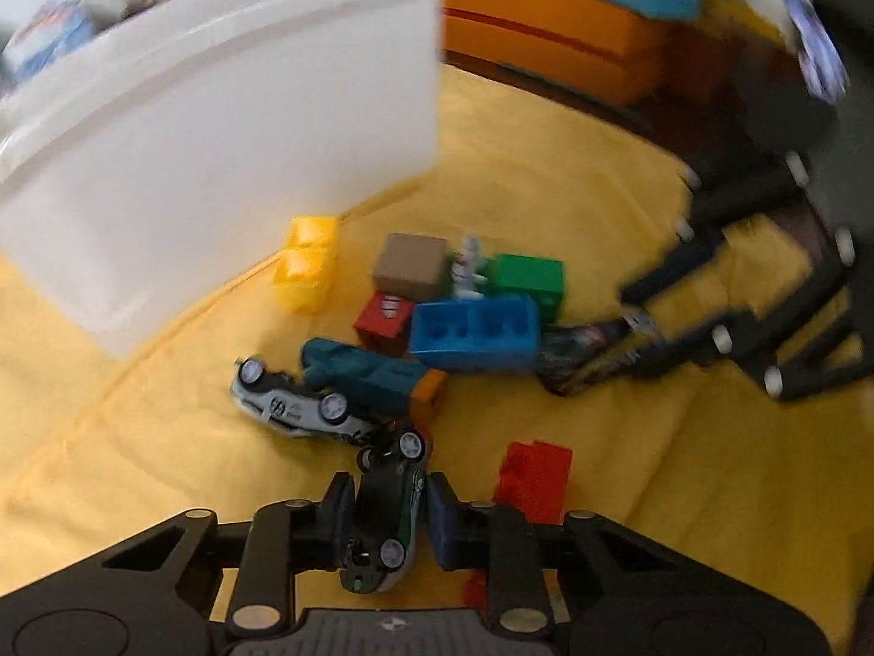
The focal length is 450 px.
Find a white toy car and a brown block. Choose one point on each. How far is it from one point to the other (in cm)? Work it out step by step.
White toy car: at (292, 403), depth: about 16.5 cm
Brown block: at (413, 266), depth: about 18.8 cm
Difference in the image plane: about 7.3 cm
Depth difference = 18.8 - 16.5 = 2.3 cm
Distance = sqrt(difference in the image plane^2 + depth difference^2) = sqrt(7.3^2 + 2.3^2) = 7.7 cm
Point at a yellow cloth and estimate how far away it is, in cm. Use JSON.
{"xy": [85, 436], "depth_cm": 18.8}
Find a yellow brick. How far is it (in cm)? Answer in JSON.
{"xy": [306, 271], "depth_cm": 20.3}
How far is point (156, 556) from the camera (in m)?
0.080
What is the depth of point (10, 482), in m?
0.175
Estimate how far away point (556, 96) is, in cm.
32.9
